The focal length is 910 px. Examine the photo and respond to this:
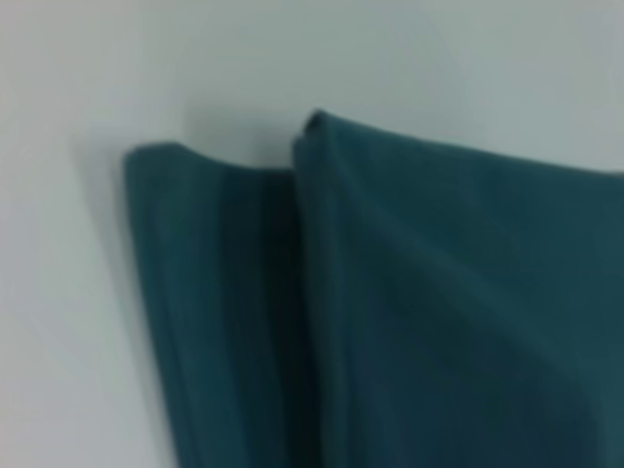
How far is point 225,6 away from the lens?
0.28m

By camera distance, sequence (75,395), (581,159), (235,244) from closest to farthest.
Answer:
(75,395)
(235,244)
(581,159)

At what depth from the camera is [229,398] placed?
0.22m

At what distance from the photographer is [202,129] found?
254mm

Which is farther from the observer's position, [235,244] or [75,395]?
[235,244]

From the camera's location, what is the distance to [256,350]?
227mm

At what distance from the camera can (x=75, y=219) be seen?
0.730 feet

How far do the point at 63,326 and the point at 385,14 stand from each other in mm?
168

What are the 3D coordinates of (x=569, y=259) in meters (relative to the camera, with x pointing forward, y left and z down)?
(0.296, -0.082, 0.008)

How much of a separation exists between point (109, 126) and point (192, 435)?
0.281 feet

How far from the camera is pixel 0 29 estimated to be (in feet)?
0.78

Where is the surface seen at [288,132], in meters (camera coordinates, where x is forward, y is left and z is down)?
(0.270, 0.007, -0.030)

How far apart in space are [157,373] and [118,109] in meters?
0.07

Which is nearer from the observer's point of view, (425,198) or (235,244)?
(235,244)

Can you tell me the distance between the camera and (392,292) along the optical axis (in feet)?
0.81

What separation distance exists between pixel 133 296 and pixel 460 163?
12.0 cm

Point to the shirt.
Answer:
(476, 395)

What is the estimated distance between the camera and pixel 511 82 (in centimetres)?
33.4
